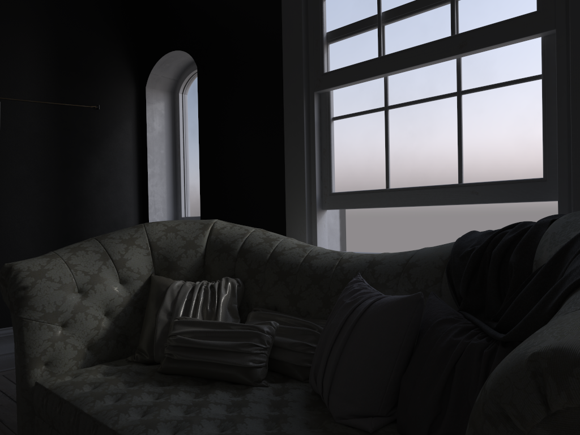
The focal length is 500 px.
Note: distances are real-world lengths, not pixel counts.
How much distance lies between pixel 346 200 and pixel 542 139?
111 centimetres

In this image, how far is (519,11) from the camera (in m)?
2.24

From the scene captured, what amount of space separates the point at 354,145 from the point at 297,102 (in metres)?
0.48

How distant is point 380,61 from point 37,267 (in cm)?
205

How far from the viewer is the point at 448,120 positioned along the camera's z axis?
2.54 meters

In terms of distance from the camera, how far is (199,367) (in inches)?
82.6

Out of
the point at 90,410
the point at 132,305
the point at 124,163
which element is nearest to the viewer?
the point at 90,410

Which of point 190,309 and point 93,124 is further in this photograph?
point 93,124

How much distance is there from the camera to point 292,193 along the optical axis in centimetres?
318

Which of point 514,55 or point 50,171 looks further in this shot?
point 50,171

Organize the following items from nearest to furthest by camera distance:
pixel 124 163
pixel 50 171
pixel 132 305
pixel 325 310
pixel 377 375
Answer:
pixel 377 375, pixel 325 310, pixel 132 305, pixel 50 171, pixel 124 163

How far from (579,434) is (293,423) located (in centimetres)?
111

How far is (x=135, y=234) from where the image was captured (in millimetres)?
2767

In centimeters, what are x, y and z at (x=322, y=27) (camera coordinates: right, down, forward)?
(19, -120, 302)

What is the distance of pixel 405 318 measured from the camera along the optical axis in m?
1.59

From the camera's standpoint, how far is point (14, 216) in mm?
3972

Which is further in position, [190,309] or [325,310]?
[190,309]

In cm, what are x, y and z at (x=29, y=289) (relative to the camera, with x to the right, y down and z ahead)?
(-122, 29, 235)

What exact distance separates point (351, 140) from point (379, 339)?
1621mm

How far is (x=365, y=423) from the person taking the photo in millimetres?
1565

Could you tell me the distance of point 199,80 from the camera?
4.09 m

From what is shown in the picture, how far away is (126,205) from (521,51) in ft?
11.6

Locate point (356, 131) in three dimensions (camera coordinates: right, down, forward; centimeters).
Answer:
(39, -56, 295)
